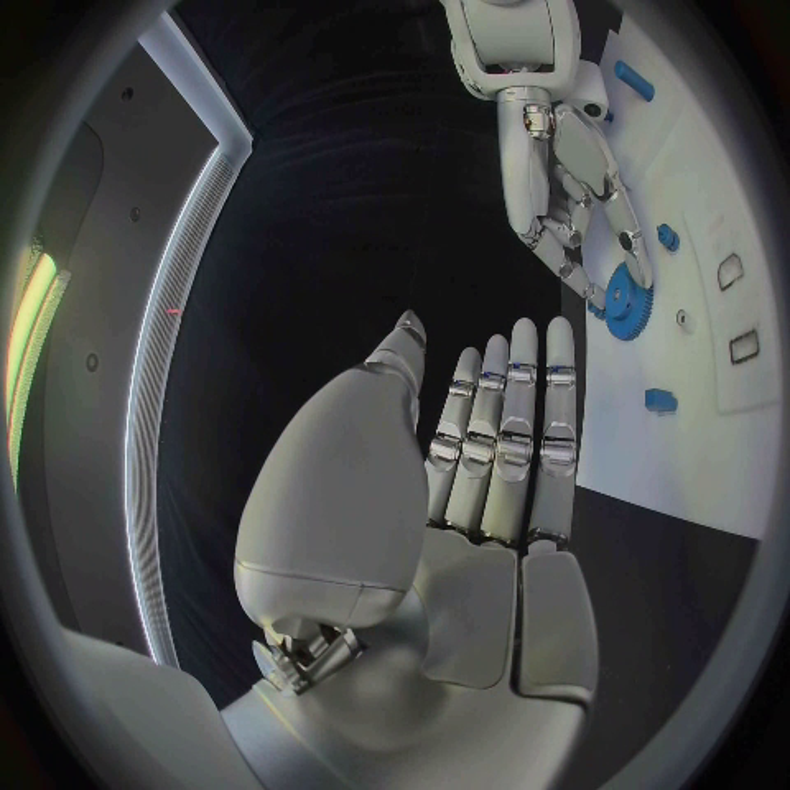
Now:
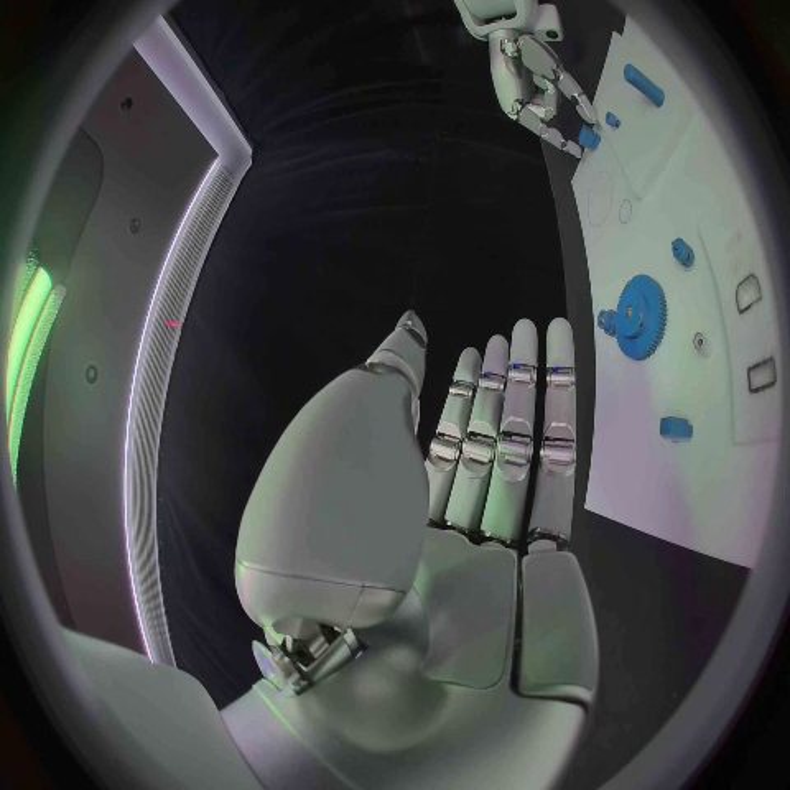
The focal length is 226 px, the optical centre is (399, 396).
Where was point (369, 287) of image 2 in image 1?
[369, 275]
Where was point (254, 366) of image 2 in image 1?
[254, 352]
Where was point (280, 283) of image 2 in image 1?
[281, 271]
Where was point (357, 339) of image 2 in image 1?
[357, 326]
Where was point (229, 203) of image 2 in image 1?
[229, 191]
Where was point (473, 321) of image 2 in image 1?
[472, 314]
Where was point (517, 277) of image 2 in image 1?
[515, 268]
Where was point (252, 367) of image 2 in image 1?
[253, 353]
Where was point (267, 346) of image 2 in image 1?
[267, 332]
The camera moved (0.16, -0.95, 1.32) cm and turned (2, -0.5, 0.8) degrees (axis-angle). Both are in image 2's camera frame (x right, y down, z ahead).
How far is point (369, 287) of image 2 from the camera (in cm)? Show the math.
Match in image 1: (369, 275)
Lens distortion: too large to triangulate
Depth ≈ 70.8 cm
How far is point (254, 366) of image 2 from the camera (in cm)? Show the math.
Match in image 1: (254, 352)
Lens distortion: too large to triangulate
Depth ≈ 73.7 cm
